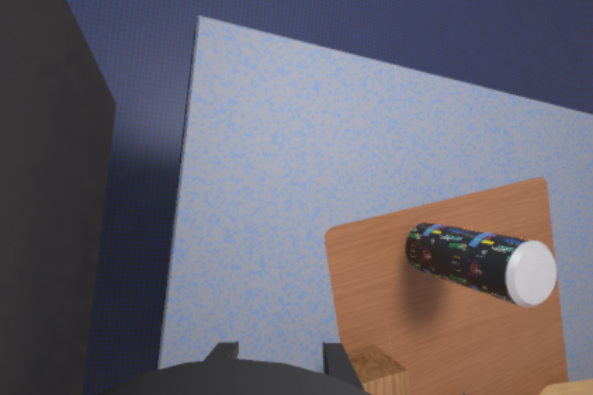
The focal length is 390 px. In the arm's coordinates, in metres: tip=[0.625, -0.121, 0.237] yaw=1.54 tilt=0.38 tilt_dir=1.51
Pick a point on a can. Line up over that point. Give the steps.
Can: at (484, 262)
Spot straight below the gripper: (207, 251)
Error right in the picture ≈ 0.208 m
Error up in the picture ≈ -0.004 m
Picture right, in the arm's axes = (cos(yaw), sin(yaw)) = (cos(1.54), sin(1.54)) = (0.031, 1.000)
Picture up, in the arm's axes = (-sin(yaw), cos(yaw)) = (-1.000, 0.031)
Move = error right · picture right + error up · picture up = 0.208 · (0.031, 1.000) + (-0.004) · (-1.000, 0.031) = (0.010, 0.208) m
Target = tip + move = (0.625, -0.121) + (0.010, 0.208) = (0.635, 0.087) m
Distance to move = √(0.010² + 0.208²) = 0.208 m
Lined up already (within 0.02 m)? 0.208 ≥ 0.02, so no
